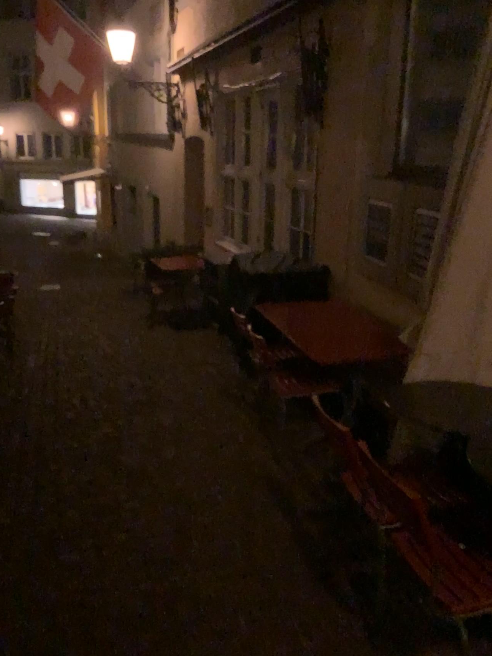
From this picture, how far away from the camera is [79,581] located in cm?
259

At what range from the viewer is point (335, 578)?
8.37 ft

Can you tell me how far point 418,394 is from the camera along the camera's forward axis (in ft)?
8.24

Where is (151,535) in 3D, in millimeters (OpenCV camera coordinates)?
(-443, 975, 2925)

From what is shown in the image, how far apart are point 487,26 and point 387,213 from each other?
1.70m

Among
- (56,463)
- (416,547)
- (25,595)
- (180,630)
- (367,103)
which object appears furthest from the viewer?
(367,103)

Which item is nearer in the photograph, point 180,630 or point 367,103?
point 180,630

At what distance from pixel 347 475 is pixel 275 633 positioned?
618 mm

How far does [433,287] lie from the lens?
109 inches

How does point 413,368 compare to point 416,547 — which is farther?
point 413,368

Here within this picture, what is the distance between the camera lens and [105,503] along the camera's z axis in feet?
10.6

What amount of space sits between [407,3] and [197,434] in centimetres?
323

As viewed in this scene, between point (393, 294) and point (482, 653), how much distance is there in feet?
8.42

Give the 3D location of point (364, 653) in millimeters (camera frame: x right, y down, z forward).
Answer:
(406, 1113, 2133)

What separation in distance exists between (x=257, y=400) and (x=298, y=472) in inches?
45.5

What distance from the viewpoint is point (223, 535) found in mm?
2901

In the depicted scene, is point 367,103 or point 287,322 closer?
point 287,322

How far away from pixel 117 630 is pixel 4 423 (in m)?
2.50

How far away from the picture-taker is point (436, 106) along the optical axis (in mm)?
3874

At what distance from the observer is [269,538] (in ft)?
9.39

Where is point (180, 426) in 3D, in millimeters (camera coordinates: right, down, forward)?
(-452, 677, 4280)

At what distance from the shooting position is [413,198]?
3976 millimetres

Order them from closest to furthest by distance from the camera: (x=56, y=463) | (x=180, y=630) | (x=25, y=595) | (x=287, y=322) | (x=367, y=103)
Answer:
(x=180, y=630)
(x=25, y=595)
(x=56, y=463)
(x=287, y=322)
(x=367, y=103)
